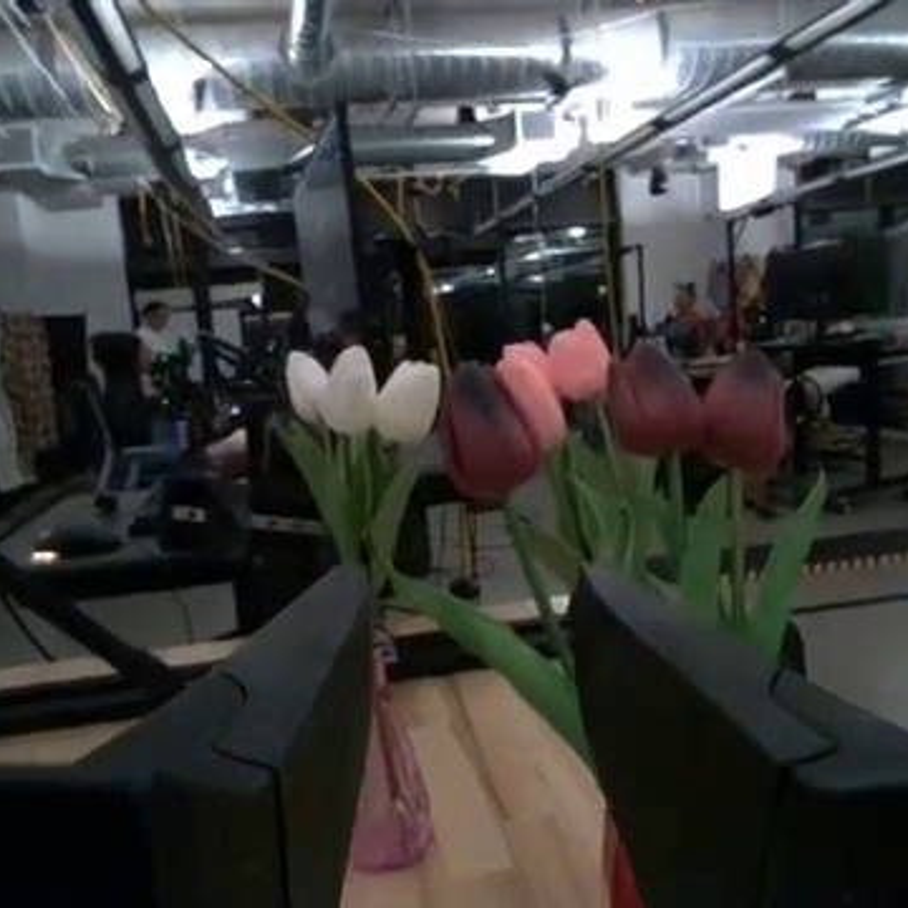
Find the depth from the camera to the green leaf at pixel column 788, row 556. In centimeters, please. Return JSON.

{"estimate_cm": 29}

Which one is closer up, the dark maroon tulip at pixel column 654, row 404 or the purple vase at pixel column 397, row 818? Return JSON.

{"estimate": "dark maroon tulip"}

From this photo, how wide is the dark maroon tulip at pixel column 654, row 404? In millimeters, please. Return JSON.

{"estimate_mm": 33}

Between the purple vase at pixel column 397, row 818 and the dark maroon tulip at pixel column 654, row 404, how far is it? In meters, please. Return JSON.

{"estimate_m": 0.35}

